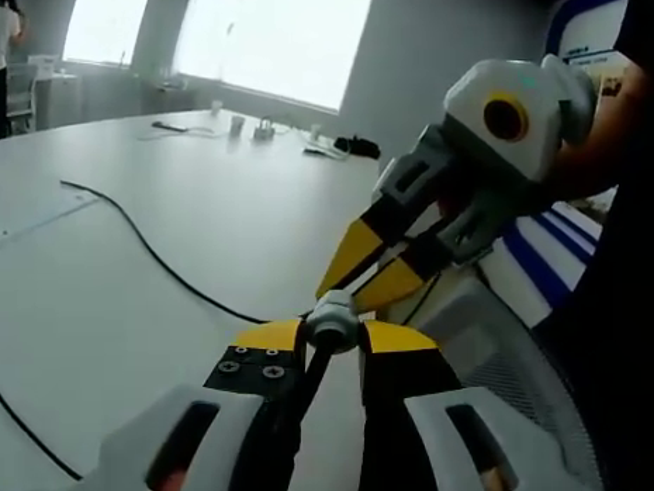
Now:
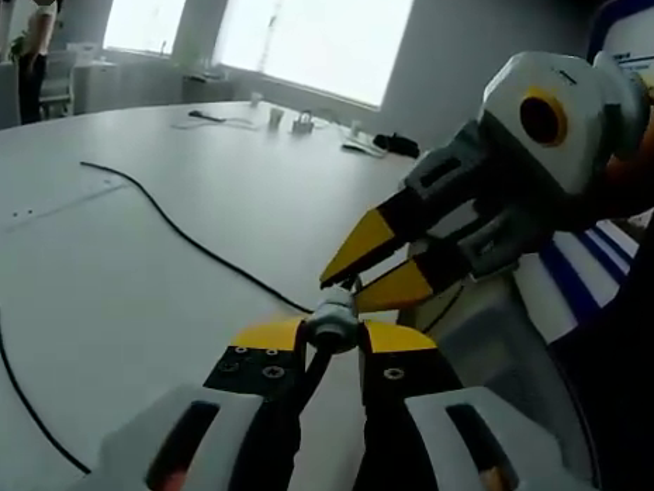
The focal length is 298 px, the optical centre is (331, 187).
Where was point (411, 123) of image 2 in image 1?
[370, 124]
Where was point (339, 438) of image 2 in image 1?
[335, 434]
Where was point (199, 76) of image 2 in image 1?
[158, 86]
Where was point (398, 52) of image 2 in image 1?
[356, 55]
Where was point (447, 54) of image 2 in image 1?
[405, 55]
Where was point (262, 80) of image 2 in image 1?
[221, 88]
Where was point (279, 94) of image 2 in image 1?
[239, 102]
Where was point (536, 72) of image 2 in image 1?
[499, 77]
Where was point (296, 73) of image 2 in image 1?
[254, 80]
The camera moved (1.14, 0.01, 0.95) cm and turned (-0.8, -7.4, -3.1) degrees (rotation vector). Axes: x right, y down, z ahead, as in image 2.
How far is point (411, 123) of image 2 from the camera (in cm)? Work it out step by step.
Match in image 1: (370, 124)
Lens distortion: small
Corrected for the turn = (370, 124) rotated by (0.8, 7.4, 3.1) degrees = (414, 121)
Disparity in x = 414 − 411 = 3 px, too small to triangulate
Estimated depth ≈ 227.3 cm
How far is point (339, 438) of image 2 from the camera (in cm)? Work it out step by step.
Match in image 1: (335, 434)
Lens distortion: too large to triangulate
Estimated depth ≈ 21.3 cm
